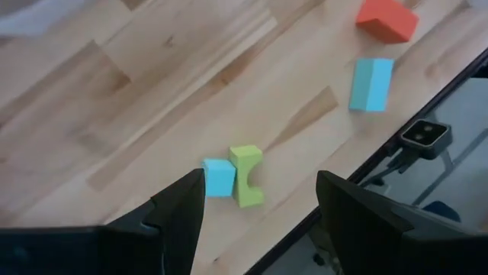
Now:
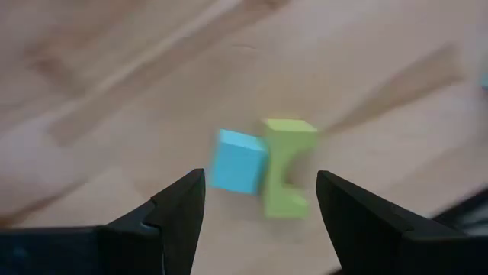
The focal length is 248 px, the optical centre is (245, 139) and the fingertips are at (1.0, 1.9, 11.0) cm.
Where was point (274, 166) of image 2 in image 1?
[240, 176]
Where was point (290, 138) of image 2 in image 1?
[249, 159]
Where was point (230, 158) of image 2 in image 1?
[216, 177]
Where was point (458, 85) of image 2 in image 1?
[337, 108]
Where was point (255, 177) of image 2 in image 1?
[232, 185]
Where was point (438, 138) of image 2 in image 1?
[332, 141]
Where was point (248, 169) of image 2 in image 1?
[228, 181]
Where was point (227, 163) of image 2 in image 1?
[215, 180]
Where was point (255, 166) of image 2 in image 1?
[231, 179]
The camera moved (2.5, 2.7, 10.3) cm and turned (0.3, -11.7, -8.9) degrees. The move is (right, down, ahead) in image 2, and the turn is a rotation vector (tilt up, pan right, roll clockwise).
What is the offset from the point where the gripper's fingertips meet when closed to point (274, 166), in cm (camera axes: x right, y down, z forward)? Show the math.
Match in image 1: (240, 176)
Lens distortion: small
Without the rotation = (240, 176) rotated by (-0.3, 11.7, 8.9) degrees = (285, 181)
Shift in y = 181 - 166 = 15 px
Pixels from centre = 181 - 139 = 42 px
Depth = (focal length · move down - pixels from centre · move ahead) / shift = (248 · 2.7 - 42 · 10.3) / 15 = (669.6 - 432.6) / 15 = 237 / 15 = 15.8 cm
Right of the camera = (x - centre x) · depth / focal length = (274 - 245) · 15.8 / 248 = 1.8 cm
Down from the camera = (y - centre y) · depth / focal length = (166 - 139) · 15.8 / 248 = 1.7 cm
From the fingertips = (right, down, depth) - fingertips = (1.8, 1.7, 15.8) - (1.0, 1.9, 11.0) = (0.8, -0.2, 4.8) cm
Between the fingers? no
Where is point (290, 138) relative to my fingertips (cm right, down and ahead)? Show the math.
Match in image 1: (249, 159)
Lens distortion: small
Without the rotation = (249, 159) rotated by (-0.3, 11.7, 8.9) degrees = (297, 165)
Shift in y = 165 - 138 = 27 px
Pixels from centre = 165 - 139 = 26 px
Depth = (focal length · move down - pixels from centre · move ahead) / shift = (248 · 2.7 - 26 · 10.3) / 27 = (669.6 - 267.8) / 27 = 401.8 / 27 = 14.9 cm
Right of the camera = (x - centre x) · depth / focal length = (290 - 245) · 14.9 / 248 = 2.7 cm
Down from the camera = (y - centre y) · depth / focal length = (138 - 139) · 14.9 / 248 = -0.1 cm
From the fingertips = (right, down, depth) - fingertips = (2.7, -0.1, 14.9) - (1.0, 1.9, 11.0) = (1.7, -2.0, 3.9) cm
Between the fingers? no
